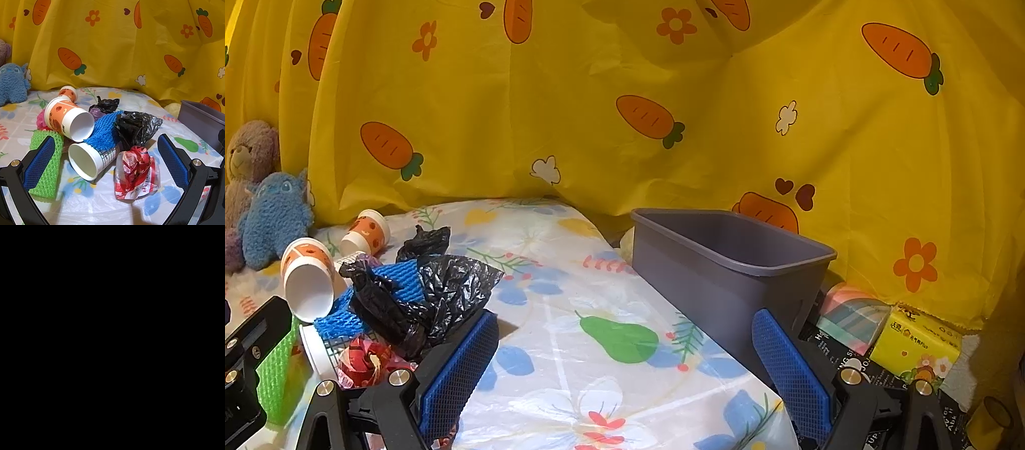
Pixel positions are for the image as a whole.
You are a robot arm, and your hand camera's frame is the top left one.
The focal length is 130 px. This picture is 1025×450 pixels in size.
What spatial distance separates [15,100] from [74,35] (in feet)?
1.250

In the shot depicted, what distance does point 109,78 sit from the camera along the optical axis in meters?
0.589

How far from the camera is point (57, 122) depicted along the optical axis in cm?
20.1

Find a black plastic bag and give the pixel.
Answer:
(137, 125)

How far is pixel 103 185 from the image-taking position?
19.5 cm

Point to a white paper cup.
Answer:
[86,160]

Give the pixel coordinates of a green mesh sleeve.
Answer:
[46, 169]

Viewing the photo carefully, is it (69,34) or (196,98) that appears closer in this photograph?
(69,34)

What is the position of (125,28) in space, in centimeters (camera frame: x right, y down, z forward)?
(5.7, -34.1, 43.3)

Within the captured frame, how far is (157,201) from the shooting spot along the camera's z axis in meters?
0.169

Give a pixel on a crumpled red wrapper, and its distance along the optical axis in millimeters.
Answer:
[136, 174], 167 millimeters

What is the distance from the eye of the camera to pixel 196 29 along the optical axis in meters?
0.494

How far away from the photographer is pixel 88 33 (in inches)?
19.37

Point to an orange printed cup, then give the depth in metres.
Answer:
(68, 119), 0.189 metres

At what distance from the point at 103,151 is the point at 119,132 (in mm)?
52

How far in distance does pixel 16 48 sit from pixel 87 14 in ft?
1.201

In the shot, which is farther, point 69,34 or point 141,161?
point 69,34

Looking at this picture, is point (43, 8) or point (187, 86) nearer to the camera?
point (43, 8)

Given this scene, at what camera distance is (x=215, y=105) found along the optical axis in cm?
54.0

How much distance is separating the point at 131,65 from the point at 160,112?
0.237 metres

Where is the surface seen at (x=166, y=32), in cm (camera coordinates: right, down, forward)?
(30.6, -42.9, 54.7)

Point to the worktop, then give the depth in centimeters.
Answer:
(3, 119), 29.2 centimeters

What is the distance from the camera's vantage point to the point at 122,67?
544mm
